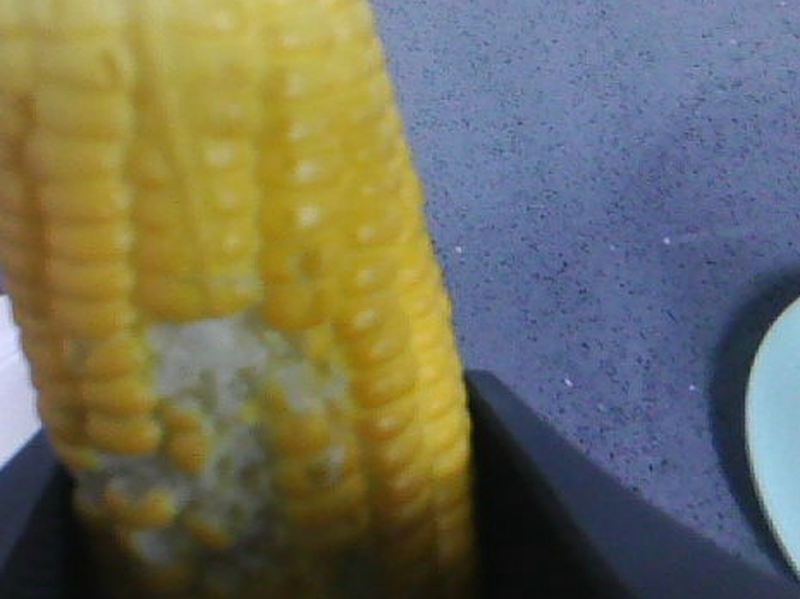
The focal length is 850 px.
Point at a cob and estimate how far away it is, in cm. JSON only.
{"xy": [202, 191], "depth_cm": 8.0}
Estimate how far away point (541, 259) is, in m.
0.450
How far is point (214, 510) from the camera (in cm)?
8.8
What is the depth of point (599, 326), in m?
0.432
